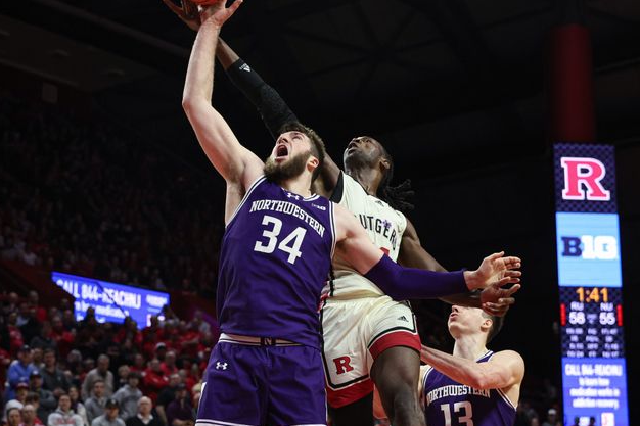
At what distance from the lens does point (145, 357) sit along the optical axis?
59.1 feet

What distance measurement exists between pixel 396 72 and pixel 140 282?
804 centimetres

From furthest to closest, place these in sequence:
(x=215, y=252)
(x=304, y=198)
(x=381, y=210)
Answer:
1. (x=215, y=252)
2. (x=381, y=210)
3. (x=304, y=198)

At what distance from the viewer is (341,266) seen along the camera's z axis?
18.6 feet

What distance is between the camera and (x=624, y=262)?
1119 inches

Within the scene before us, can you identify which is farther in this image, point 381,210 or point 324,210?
point 381,210

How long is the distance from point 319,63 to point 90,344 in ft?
38.8

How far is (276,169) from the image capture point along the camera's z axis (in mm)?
4694

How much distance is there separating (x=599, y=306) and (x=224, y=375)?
1452cm

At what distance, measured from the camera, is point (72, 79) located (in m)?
28.9

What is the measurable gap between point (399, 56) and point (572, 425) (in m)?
11.3

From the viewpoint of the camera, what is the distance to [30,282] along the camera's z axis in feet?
67.9

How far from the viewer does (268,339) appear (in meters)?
4.41

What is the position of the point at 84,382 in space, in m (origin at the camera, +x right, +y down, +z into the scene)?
(-3.21, 2.31, 14.78)

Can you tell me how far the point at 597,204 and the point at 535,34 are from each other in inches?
292

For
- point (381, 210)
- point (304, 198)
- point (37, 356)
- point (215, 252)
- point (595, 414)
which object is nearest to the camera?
point (304, 198)

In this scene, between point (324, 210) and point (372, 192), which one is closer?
point (324, 210)

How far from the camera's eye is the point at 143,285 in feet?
77.7

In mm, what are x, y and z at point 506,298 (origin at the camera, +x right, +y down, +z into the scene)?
(789, 363, 4607)

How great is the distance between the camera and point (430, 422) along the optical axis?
594cm

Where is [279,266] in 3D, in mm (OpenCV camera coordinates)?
(-168, 220, 4500)

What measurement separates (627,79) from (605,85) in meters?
0.53

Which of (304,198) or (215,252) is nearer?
(304,198)
